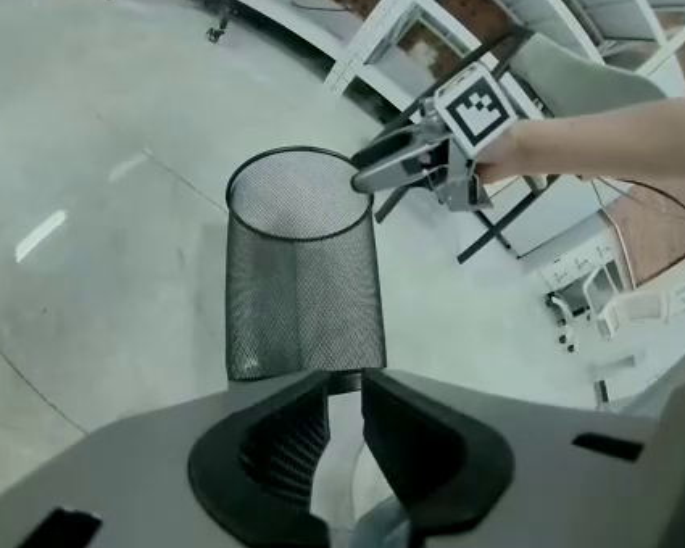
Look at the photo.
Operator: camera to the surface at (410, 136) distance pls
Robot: It's roughly 27.1 centimetres from the lens.
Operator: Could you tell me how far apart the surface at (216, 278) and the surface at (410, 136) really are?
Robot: About 35.5 centimetres.
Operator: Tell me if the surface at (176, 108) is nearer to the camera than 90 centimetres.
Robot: yes
